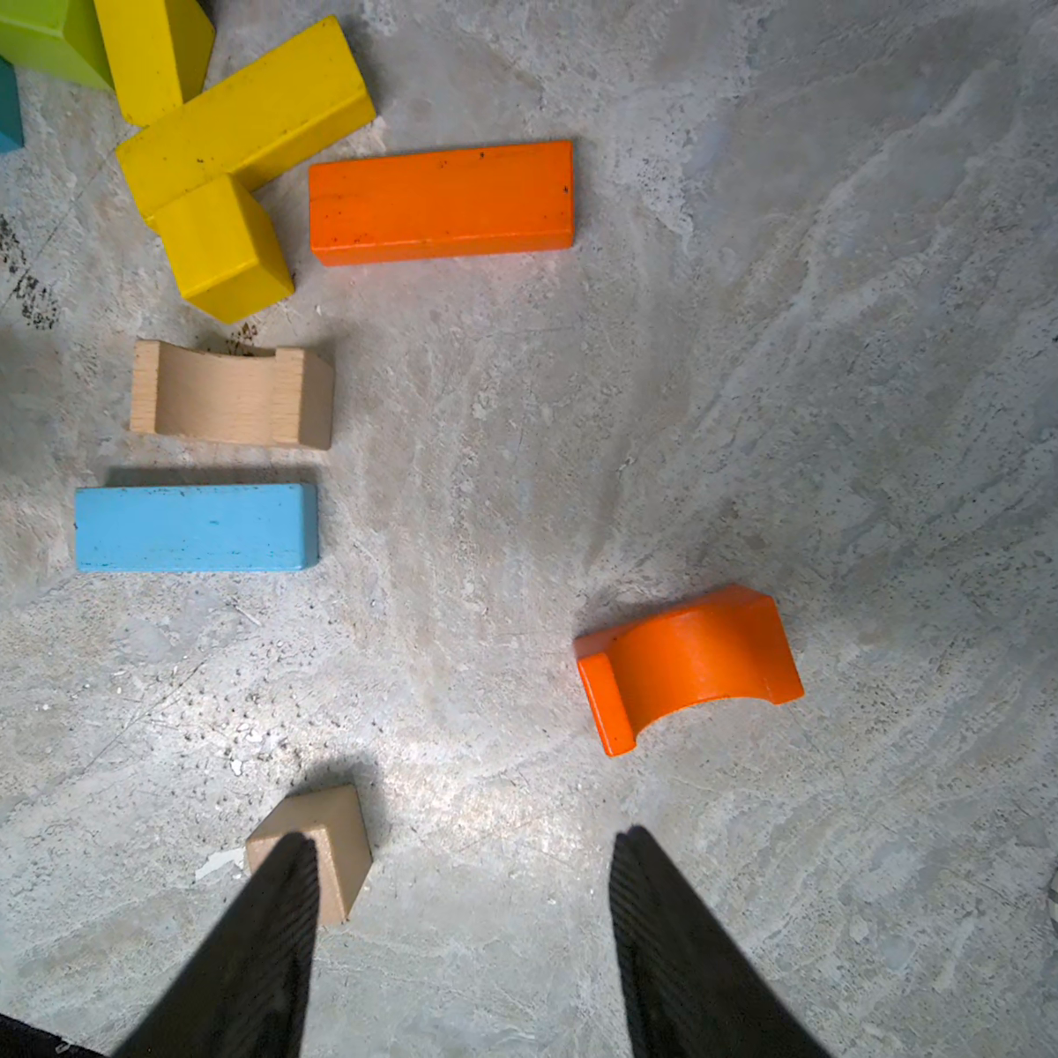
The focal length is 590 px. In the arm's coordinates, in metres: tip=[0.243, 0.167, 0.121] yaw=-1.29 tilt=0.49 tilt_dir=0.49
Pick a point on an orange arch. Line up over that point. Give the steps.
Orange arch: pixel (703, 651)
Spot straight below the gripper: (483, 682)
Gap right in the picture: about 0.072 m
Gap up in the picture: about 0.014 m
Picture right, in the arm's axes = (cos(yaw), sin(yaw)) = (cos(-1.29), sin(-1.29)) = (0.277, -0.961)
Picture up, in the arm's axes = (-sin(yaw), cos(yaw)) = (0.961, 0.277)
Move = gap right * picture right + gap up * picture up = 0.072 * (0.277, -0.961) + 0.014 * (0.961, 0.277) = (0.033, -0.065) m
Goal = tip + move = (0.243, 0.167) + (0.033, -0.065) = (0.276, 0.102) m
Length of the move = sqrt(0.033^2 + (-0.065)^2) = 0.073 m
Lined up to begin with (within 0.02 m)? 0.073 >= 0.02, so no
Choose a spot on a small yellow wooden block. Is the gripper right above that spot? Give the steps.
Small yellow wooden block: pixel (215, 226)
Spot straight below the gripper: (483, 682)
Gap right in the picture: about -0.086 m
Gap up in the picture: about 0.141 m
Picture right, in the arm's axes = (cos(yaw), sin(yaw)) = (cos(-1.29), sin(-1.29)) = (0.277, -0.961)
Picture up, in the arm's axes = (-sin(yaw), cos(yaw)) = (0.961, 0.277)
Move = gap right * picture right + gap up * picture up = -0.086 * (0.277, -0.961) + 0.141 * (0.961, 0.277) = (0.112, 0.122) m
Goal = tip + move = (0.243, 0.167) + (0.112, 0.122) = (0.355, 0.289) m
Length of the move = sqrt(0.112^2 + 0.122^2) = 0.166 m
Lined up (within 0.02 m)? 0.166 >= 0.02, so no
